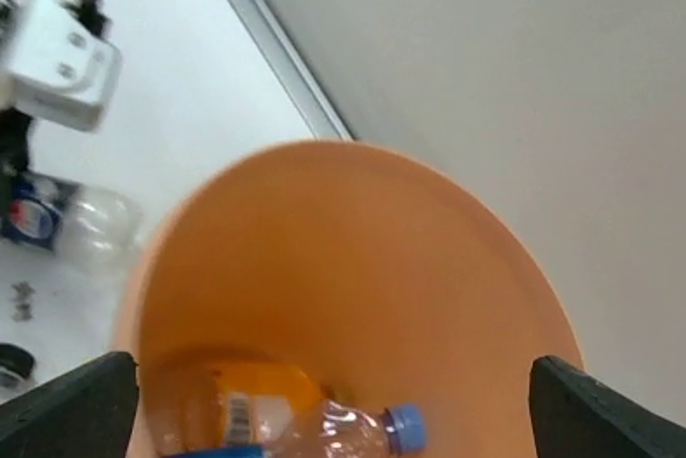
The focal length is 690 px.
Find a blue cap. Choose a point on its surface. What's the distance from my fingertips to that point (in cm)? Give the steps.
Where the fingertips would meet: at (329, 370), depth ≈ 14.9 cm
Blue cap: at (408, 425), depth ≈ 43.4 cm
Forward = object depth - fingertip depth = 43.4 - 14.9 = 28.5 cm
Right of the fingertips ≈ 3.8 cm
Down from the fingertips ≈ 7.2 cm
Distance = sqrt(forward^2 + right^2 + down^2) = sqrt(28.5^2 + 3.8^2 + 7.2^2) = 29.6 cm
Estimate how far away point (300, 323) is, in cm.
45.3
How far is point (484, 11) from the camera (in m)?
0.533
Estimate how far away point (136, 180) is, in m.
0.553
